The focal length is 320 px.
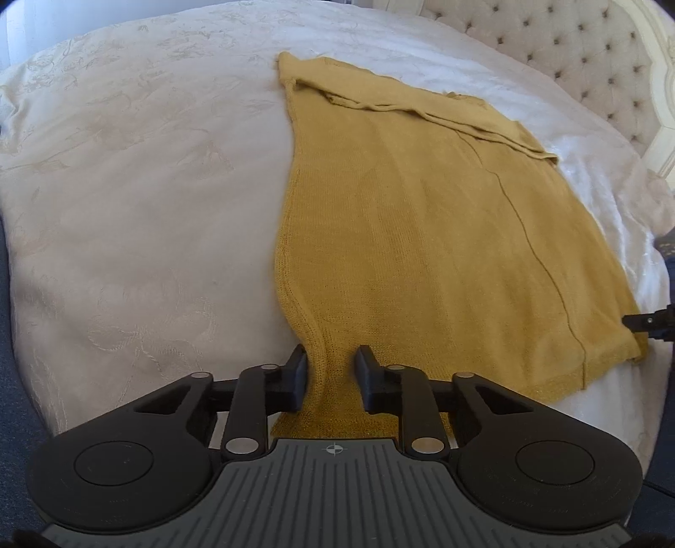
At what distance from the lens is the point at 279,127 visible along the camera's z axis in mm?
227

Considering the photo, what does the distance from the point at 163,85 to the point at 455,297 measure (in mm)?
346

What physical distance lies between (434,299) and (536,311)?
0.09m

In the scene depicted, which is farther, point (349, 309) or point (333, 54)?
point (333, 54)

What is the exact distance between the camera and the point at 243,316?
0.15m

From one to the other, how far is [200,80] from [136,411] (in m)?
0.34

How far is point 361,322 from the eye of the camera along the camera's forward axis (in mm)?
148

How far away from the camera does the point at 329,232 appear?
179mm

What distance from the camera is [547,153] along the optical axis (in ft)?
1.20

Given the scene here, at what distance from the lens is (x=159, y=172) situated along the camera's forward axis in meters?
0.18

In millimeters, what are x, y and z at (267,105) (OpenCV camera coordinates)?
(-59, -159, 246)

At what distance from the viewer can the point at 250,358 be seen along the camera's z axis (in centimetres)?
13.8

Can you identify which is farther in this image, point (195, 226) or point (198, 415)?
point (195, 226)

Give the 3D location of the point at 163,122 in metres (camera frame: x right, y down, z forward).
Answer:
(-0.142, -0.132, 0.208)

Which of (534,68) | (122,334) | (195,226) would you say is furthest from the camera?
(534,68)

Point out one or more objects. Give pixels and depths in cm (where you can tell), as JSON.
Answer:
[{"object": "tufted cream headboard", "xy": [591, 55]}, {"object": "white bedspread", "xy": [139, 190], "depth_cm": 16.7}, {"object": "mustard-yellow knit garment", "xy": [422, 219], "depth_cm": 20.3}]

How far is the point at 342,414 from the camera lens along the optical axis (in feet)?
0.42

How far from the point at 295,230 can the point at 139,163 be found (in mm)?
127
